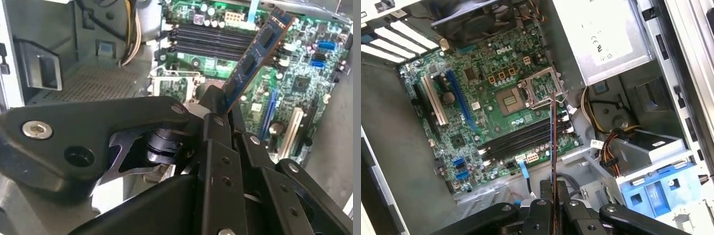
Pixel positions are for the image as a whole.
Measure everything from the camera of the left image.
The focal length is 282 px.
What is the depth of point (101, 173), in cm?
6.9
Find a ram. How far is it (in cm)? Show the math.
Position in the image: (257, 52)
Opposite edges: (225, 102), (285, 12)
Span in pixels = √((285 − 225)² + (102 − 12)²) = 108 px
True span ≈ 5.2 cm
Distance = focal length × true span / span in pixels = 282 × 5.2 / 108 = 13.6 cm
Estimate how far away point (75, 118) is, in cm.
7.9
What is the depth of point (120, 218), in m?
0.06
